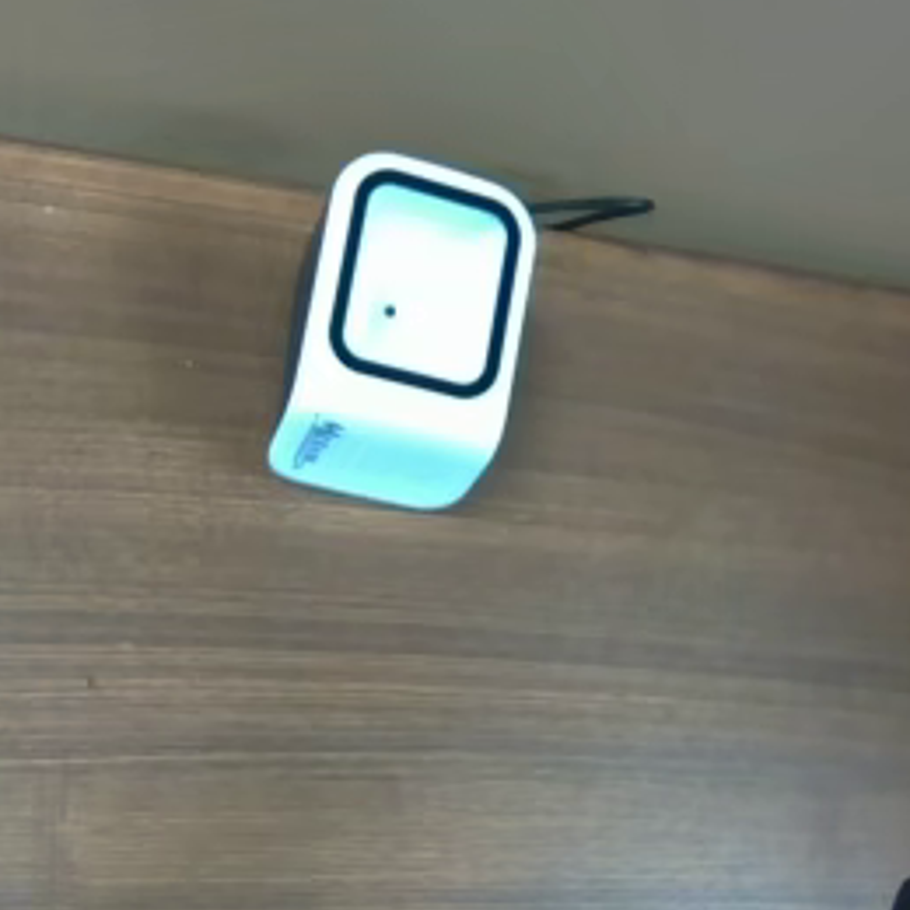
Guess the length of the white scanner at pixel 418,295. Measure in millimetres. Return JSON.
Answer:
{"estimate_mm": 141}
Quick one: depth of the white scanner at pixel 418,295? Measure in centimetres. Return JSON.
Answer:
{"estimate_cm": 45.8}
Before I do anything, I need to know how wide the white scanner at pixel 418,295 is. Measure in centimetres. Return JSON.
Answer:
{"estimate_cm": 8.9}
